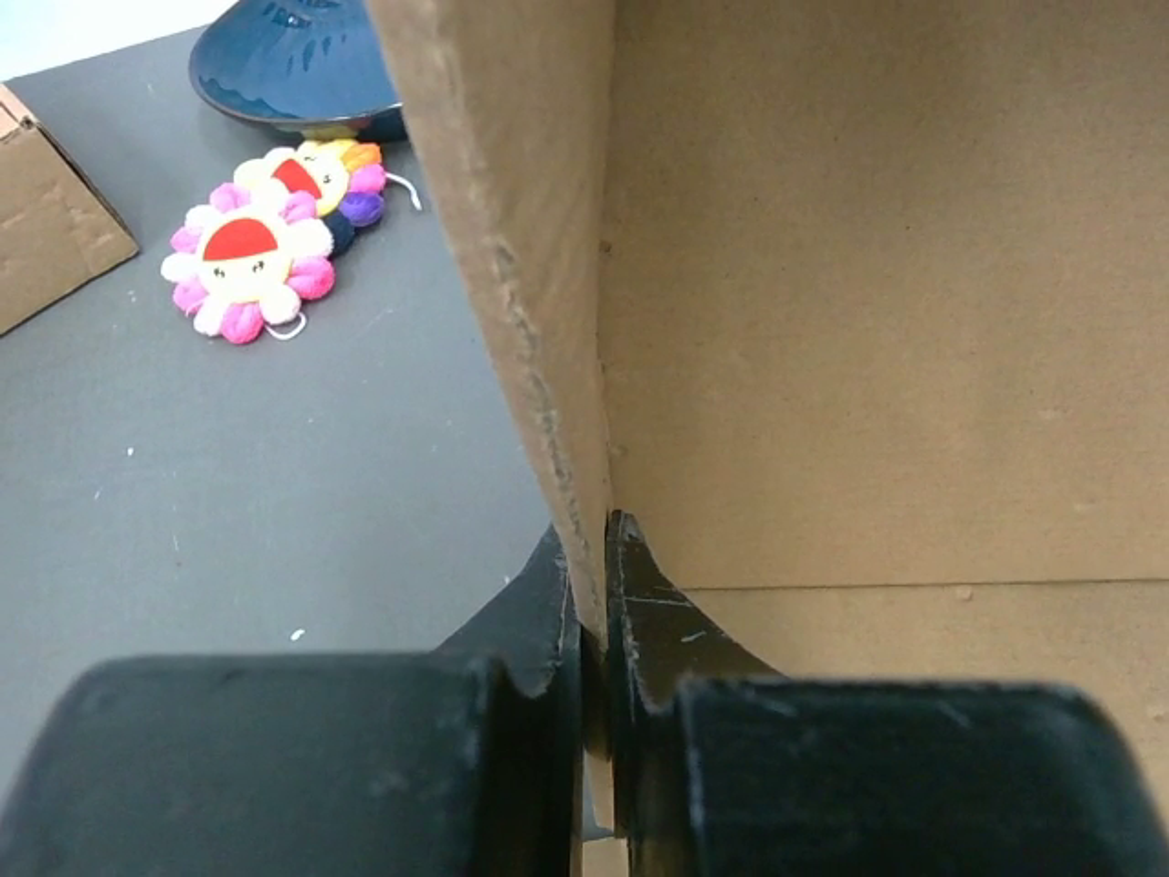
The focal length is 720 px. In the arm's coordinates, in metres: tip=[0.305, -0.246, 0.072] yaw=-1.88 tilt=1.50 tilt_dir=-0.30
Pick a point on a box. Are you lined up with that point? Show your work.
Box: at (63, 236)
Spot straight below the gripper: (623, 631)
Offset right in the image ≈ -0.229 m
Offset up in the image ≈ 0.165 m
Image right, in the arm's axes = (cos(yaw), sin(yaw)) = (cos(-1.88), sin(-1.88)) = (-0.304, -0.953)
Image up, in the arm's axes = (-sin(yaw), cos(yaw)) = (0.953, -0.304)
Move = offset right · image right + offset up · image up = -0.229 · (-0.304, -0.953) + 0.165 · (0.953, -0.304) = (0.227, 0.168) m
Goal = tip + move = (0.305, -0.246) + (0.227, 0.168) = (0.532, -0.078) m
Distance to move = √(0.227² + 0.168²) = 0.282 m
Lined up (within 0.02 m)? 0.282 ≥ 0.02, so no
